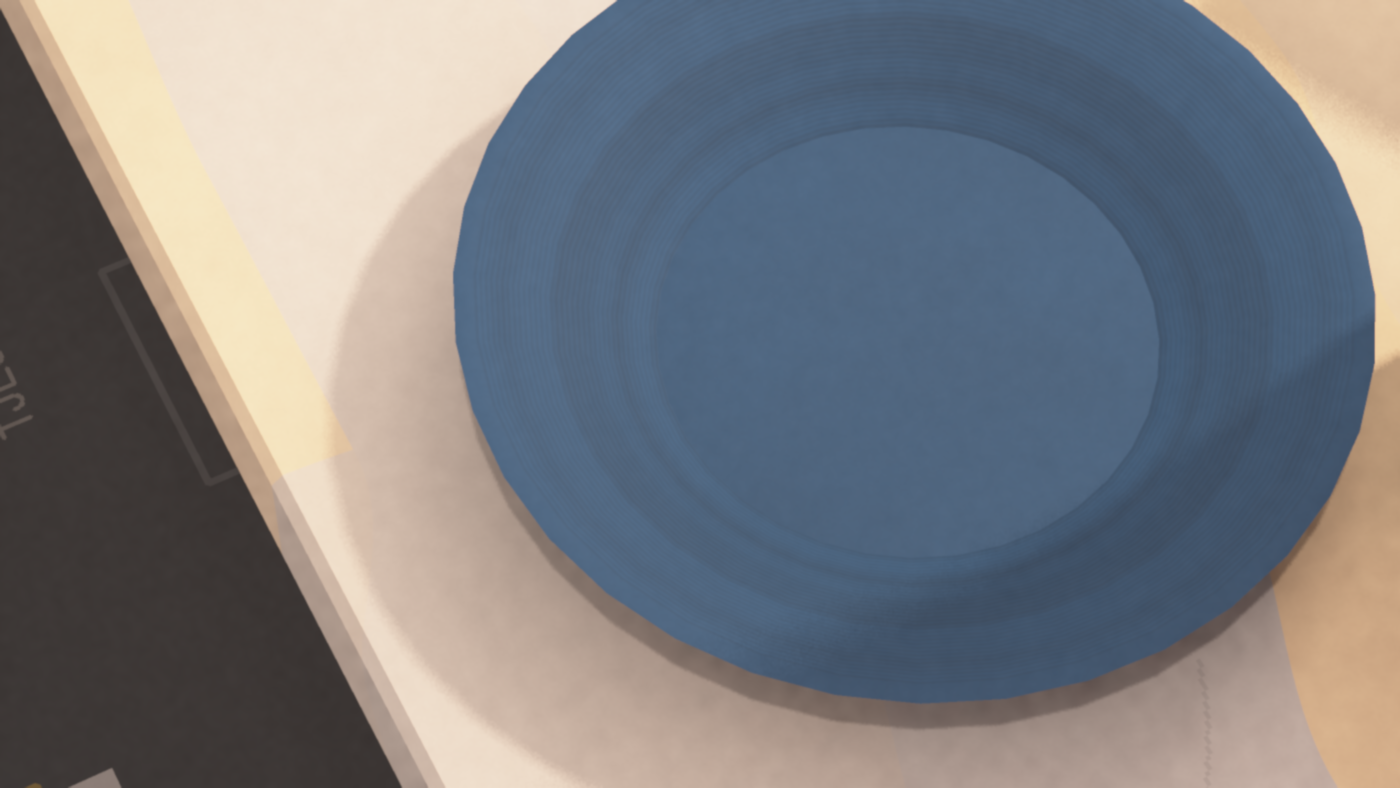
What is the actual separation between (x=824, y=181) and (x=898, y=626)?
0.085 m

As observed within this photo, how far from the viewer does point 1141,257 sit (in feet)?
1.822

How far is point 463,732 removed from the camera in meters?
0.517

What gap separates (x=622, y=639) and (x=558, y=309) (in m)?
0.053

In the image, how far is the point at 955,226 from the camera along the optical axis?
1.832 ft

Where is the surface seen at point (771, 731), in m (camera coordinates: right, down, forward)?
(0.011, 0.050, 0.518)

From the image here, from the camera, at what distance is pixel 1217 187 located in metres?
0.553

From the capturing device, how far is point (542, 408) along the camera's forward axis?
0.527 metres

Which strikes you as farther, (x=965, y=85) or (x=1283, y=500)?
(x=965, y=85)

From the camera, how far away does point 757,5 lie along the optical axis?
56.6 centimetres

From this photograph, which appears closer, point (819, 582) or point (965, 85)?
point (819, 582)

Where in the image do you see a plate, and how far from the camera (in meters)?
(915, 330), 0.548 meters

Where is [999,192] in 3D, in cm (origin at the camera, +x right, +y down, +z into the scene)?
(4.8, -3.3, 56.2)

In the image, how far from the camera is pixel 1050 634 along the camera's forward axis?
0.509m

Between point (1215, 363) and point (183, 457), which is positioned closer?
point (1215, 363)

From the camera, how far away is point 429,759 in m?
0.515

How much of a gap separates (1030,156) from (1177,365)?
0.045 meters
